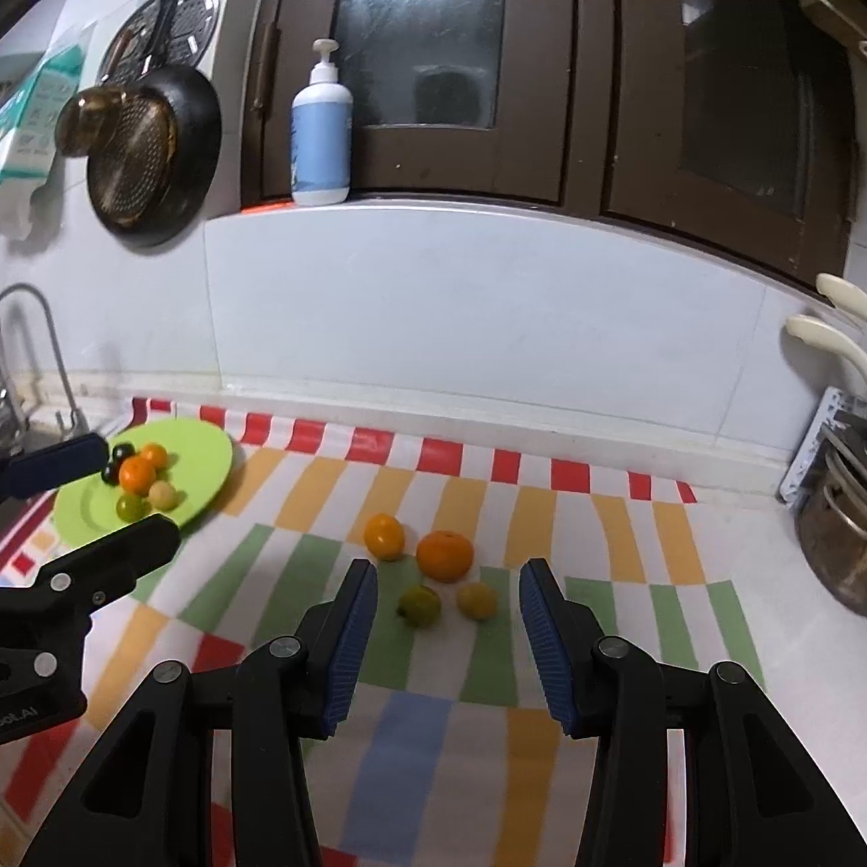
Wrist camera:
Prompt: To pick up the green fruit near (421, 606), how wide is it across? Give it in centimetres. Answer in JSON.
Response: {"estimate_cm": 2.9}

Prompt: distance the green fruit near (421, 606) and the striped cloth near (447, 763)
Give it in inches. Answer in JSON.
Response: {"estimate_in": 4.1}

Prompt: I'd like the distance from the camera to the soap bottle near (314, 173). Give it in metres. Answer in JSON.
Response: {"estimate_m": 0.306}

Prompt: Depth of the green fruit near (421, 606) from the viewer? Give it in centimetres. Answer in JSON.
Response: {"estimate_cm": 25.4}

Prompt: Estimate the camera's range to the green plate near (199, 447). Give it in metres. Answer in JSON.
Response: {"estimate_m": 0.390}

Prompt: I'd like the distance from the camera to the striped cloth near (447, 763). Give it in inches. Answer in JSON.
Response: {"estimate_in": 7.2}

